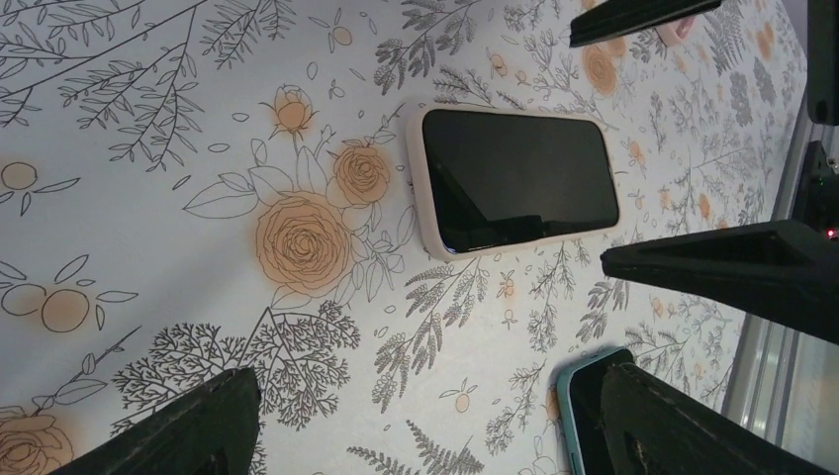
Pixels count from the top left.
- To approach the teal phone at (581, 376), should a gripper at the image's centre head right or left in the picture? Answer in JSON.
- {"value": "right"}
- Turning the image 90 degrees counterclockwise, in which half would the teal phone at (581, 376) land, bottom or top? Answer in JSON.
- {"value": "top"}
